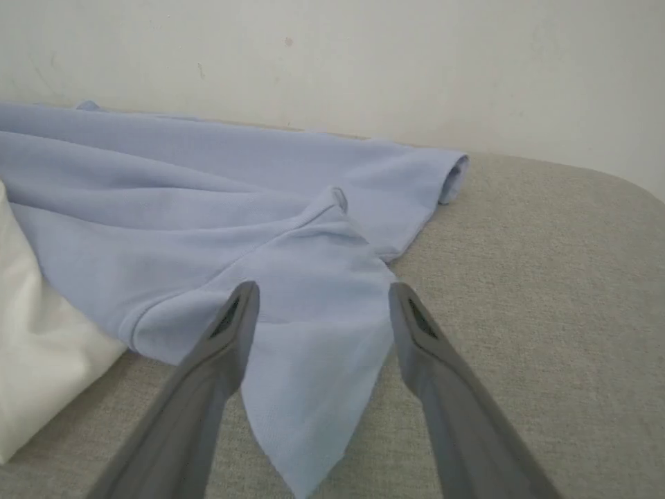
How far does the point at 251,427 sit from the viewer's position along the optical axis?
0.148 metres

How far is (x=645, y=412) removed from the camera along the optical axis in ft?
0.571

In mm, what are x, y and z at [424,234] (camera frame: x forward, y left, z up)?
(246, -66, 10)

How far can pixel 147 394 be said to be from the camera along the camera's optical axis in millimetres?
155

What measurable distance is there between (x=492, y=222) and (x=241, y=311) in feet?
0.764

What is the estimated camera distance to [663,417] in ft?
0.568

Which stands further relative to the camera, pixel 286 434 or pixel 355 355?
pixel 355 355

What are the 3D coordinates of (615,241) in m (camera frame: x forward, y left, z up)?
(0.274, -0.228, 0.006)

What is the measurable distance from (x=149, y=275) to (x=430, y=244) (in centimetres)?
17.6

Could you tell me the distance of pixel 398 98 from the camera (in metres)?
0.452

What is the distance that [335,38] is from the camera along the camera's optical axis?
0.407m

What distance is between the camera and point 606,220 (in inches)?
11.55

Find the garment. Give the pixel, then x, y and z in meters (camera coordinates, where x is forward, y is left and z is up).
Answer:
(313, 360), at (0.154, 0.009, -0.050)

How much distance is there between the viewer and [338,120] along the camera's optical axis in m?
0.487

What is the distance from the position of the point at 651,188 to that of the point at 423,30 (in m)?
0.417

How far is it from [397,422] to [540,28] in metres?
0.436

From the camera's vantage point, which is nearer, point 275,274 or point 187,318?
point 187,318

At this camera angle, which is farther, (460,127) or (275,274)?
(460,127)
